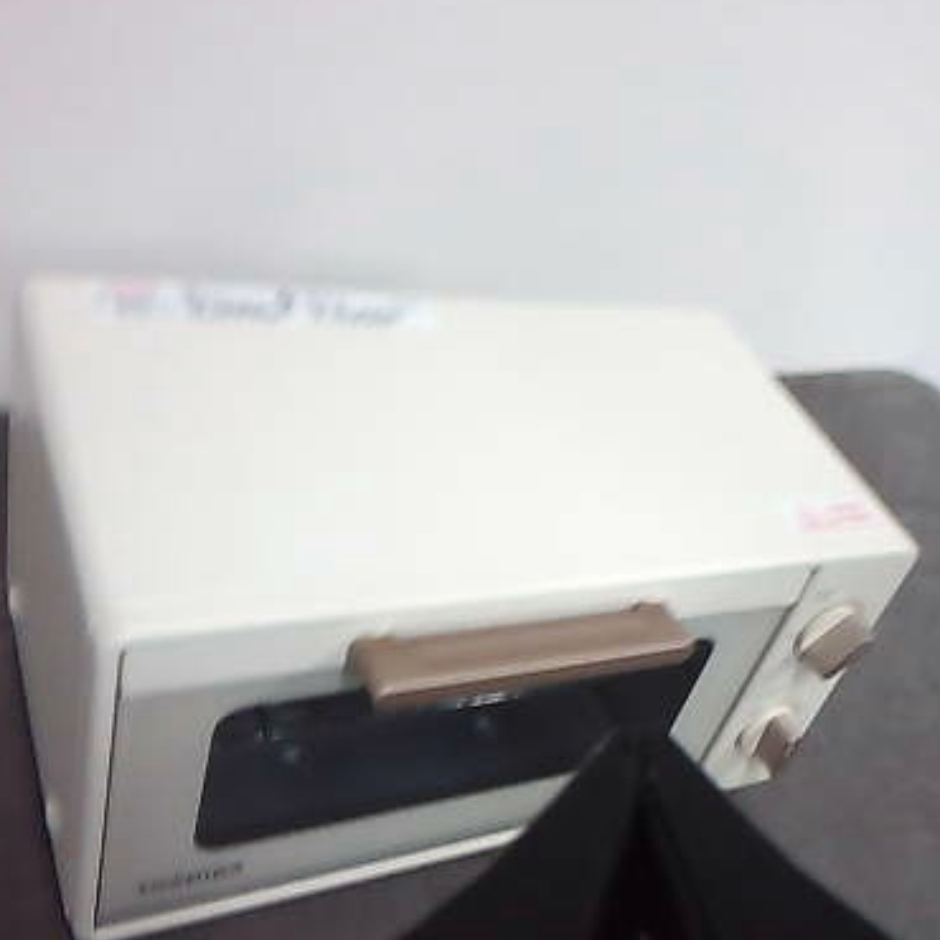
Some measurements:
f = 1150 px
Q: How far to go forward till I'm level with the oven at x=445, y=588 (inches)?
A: Counting only the direction the gripper points, the oven at x=445, y=588 is ahead of the jaw tips by 11.0 in.
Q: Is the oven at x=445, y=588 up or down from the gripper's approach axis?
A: For pointing at the oven at x=445, y=588, the required vertical shift in the end effector's frame is down.
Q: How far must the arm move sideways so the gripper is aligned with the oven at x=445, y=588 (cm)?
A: For the fingers to line up with the oven at x=445, y=588, the hand should shift 7.1 cm to the left.
